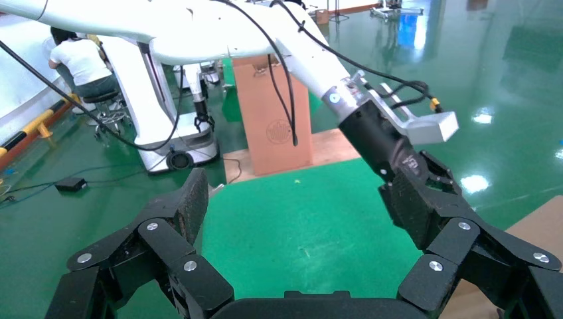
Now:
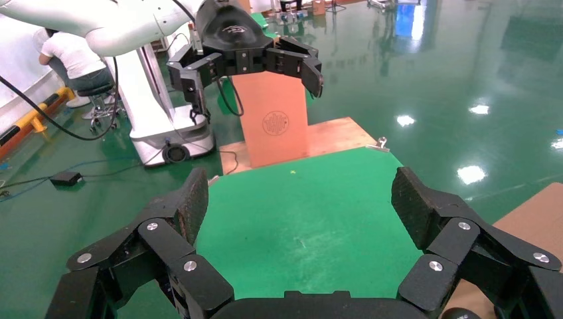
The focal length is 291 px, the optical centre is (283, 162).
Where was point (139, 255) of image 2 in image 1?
on the gripper
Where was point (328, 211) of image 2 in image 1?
[332, 220]
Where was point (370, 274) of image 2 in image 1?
[374, 284]
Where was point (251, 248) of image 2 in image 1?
[255, 256]
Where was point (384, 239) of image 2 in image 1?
[388, 249]
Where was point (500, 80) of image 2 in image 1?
[503, 90]
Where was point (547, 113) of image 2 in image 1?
[550, 124]
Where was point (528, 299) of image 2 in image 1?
on the gripper
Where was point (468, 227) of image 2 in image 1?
on the gripper
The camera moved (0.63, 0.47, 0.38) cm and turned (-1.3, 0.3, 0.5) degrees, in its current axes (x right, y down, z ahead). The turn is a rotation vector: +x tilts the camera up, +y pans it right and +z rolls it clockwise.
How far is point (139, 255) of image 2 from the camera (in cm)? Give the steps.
In image 1: it moves with the camera, so can't triangulate
Depth by eye ≈ 9.5 cm
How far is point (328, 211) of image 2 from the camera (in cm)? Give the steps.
In image 1: (332, 220)
Lens distortion: small
Corrected for the turn = (332, 220) rotated by (1.3, -0.3, -0.5) degrees = (331, 213)
Shift in x = 331 − 328 = 3 px, too small to triangulate
Depth by eye ≈ 71.1 cm
